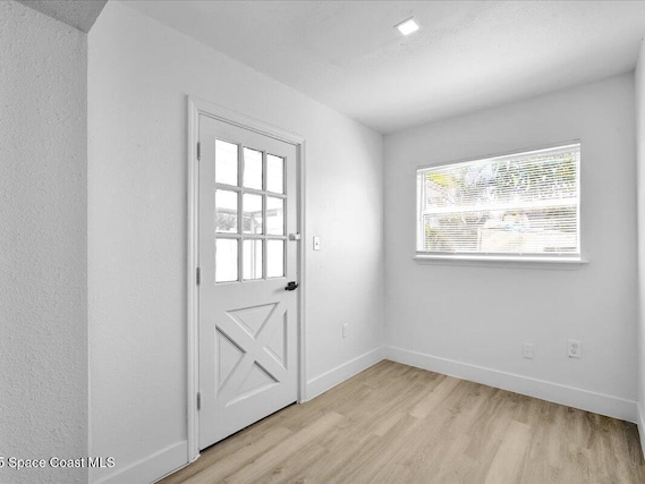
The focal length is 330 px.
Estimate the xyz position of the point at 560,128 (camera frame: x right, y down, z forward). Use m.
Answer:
(1.87, -0.89, 2.61)

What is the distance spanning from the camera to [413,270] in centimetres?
344

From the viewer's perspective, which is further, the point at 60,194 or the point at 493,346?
the point at 493,346

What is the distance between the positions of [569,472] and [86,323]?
2.53 metres

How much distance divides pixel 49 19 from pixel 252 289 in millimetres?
1680

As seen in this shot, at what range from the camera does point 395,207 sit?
11.8 feet

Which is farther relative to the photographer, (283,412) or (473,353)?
(473,353)

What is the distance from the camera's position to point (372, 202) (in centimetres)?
352

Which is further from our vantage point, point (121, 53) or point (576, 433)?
point (576, 433)

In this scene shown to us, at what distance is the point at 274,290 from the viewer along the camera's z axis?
8.21ft

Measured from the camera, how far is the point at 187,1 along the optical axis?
66.3 inches

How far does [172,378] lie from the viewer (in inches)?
74.3

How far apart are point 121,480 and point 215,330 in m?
0.84

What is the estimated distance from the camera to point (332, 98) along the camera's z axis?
279 centimetres

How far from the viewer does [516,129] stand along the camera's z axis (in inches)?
111

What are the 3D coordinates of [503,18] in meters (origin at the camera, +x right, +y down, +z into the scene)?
(0.98, -1.20, 1.79)

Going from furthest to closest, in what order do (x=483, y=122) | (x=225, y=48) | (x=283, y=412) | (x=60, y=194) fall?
1. (x=483, y=122)
2. (x=283, y=412)
3. (x=225, y=48)
4. (x=60, y=194)

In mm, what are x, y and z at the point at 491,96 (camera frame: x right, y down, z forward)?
(1387, -1192, 2727)

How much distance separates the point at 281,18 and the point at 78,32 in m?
0.97

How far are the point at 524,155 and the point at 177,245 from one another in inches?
109

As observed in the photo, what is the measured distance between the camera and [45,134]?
1232mm

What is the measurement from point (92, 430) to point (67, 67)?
1585 millimetres

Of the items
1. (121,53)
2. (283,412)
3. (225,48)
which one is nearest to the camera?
(121,53)
